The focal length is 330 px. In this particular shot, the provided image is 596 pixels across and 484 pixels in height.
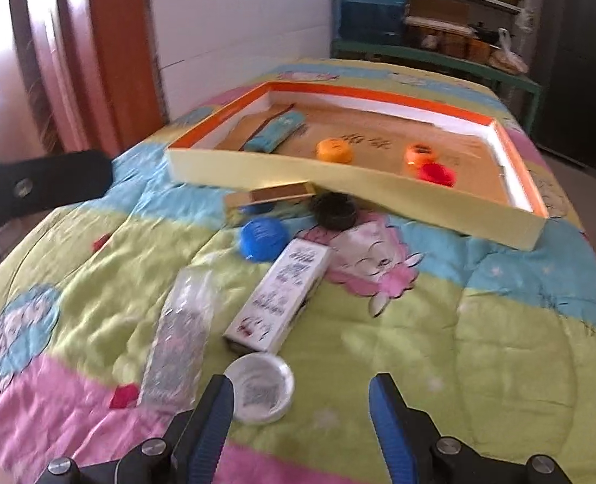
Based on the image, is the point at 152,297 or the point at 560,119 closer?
the point at 152,297

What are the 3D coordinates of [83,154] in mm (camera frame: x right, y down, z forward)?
(-75, -34, 98)

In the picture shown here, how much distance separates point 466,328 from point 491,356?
0.021m

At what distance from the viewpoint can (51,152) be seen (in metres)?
0.421

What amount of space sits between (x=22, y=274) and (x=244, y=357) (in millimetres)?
207

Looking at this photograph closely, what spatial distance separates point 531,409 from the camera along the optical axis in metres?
0.118

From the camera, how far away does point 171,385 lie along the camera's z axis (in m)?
0.119

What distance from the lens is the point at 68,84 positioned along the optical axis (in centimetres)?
30.6

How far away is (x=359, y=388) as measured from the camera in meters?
0.135

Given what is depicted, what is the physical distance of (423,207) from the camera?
21.7 cm

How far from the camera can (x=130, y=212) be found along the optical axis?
0.245m

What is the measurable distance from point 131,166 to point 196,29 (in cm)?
26.4

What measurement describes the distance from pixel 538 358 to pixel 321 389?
0.123 metres

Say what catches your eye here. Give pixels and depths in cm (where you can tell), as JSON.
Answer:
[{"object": "black cap", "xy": [334, 210], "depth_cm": 22.3}, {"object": "clear glittery packet", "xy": [182, 334]}, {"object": "blue cap", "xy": [261, 237], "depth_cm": 19.6}, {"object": "white carton", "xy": [283, 293], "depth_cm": 16.5}, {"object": "white round lid", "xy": [261, 388], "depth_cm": 13.6}, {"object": "quilt", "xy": [470, 328], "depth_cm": 15.8}]

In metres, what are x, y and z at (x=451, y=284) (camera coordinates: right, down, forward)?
(0.091, 0.023, 0.182)

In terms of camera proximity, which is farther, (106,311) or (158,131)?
(158,131)

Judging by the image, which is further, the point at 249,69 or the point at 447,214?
the point at 249,69

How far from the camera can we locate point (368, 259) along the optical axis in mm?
198
